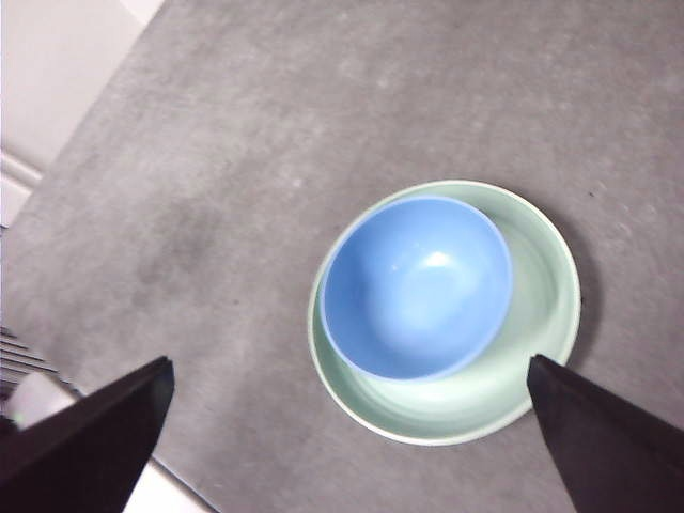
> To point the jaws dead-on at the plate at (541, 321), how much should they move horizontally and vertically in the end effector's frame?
13.1 centimetres right; 9.2 centimetres down
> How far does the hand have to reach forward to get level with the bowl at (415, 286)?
~24.4 centimetres
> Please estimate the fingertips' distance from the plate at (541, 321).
~24.9 centimetres
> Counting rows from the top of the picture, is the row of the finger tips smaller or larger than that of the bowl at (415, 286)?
larger
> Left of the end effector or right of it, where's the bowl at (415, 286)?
right
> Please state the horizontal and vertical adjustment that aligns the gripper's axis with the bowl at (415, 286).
5.1 centimetres right; 9.0 centimetres down
